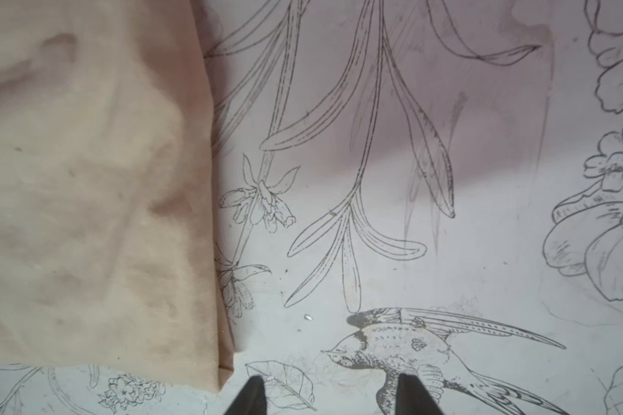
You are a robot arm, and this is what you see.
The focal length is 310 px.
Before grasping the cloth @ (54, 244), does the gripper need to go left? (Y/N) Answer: Y
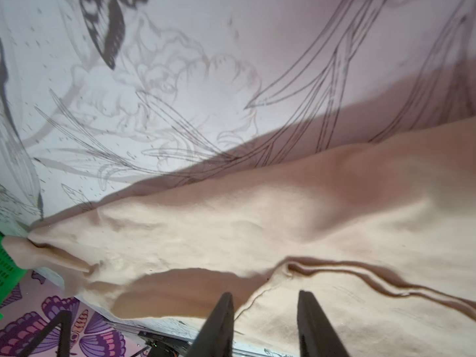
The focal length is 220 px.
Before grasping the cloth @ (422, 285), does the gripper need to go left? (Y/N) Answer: N
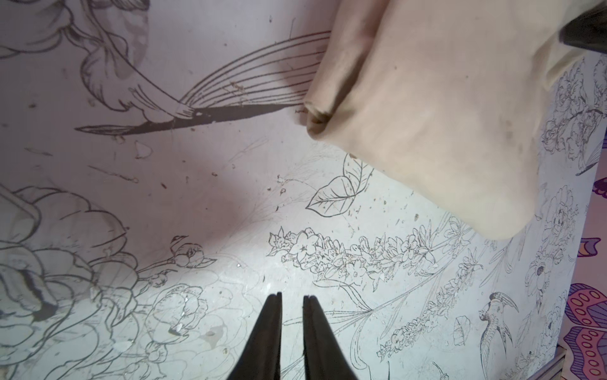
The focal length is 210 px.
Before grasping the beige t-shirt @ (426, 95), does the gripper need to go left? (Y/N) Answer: N
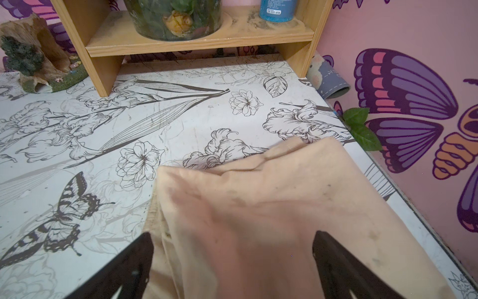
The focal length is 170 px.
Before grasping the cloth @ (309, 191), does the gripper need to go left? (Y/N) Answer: N
